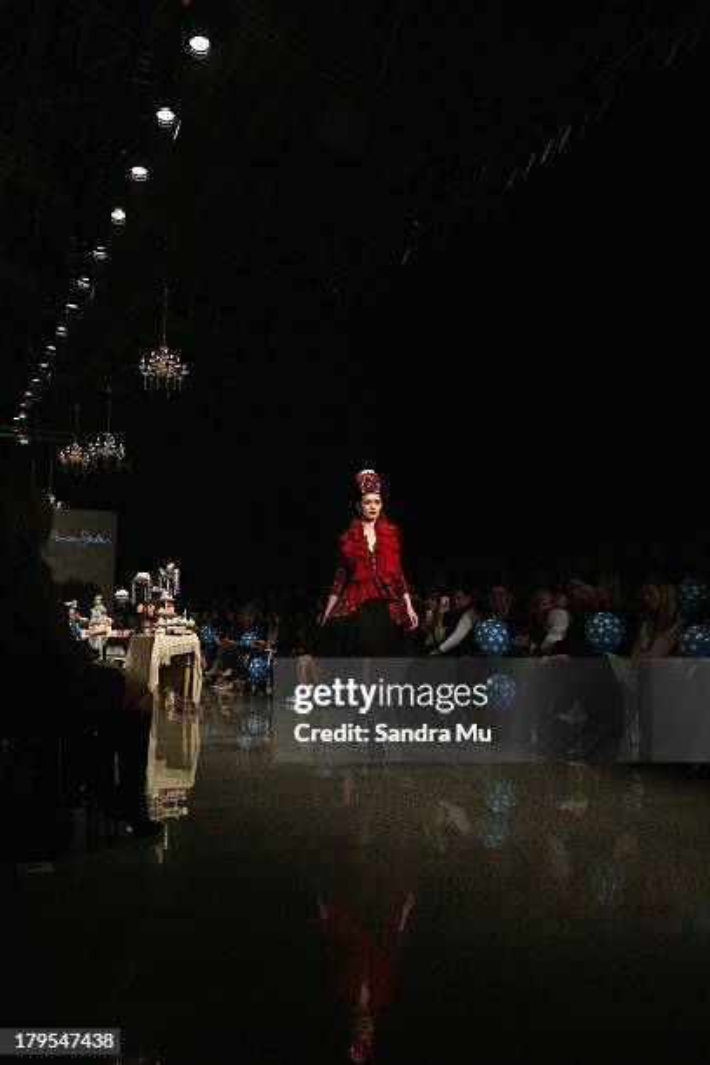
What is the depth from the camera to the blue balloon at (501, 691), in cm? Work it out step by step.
Edges: (502, 673), (502, 709)
Physical size across the view ≈ 20.6 cm
Apparent size = 709 − 673 = 36 px
Focal length ≈ 910 px
Depth = focal length × physical size ÷ apparent size = 910 × 20.6 ÷ 36 = 520.7 cm
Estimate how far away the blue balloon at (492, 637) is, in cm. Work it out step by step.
Edges: (492, 616), (492, 657)
Physical size across the view ≈ 25.0 cm
Apparent size = 657 − 616 = 41 px
Depth = focal length × physical size ÷ apparent size = 910 × 25.0 ÷ 41 = 554.9 cm
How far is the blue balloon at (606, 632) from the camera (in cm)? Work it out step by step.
Edges: (604, 611), (604, 654)
Physical size across the view ≈ 22.7 cm
Apparent size = 654 − 611 = 43 px
Depth = focal length × physical size ÷ apparent size = 910 × 22.7 ÷ 43 = 480.4 cm
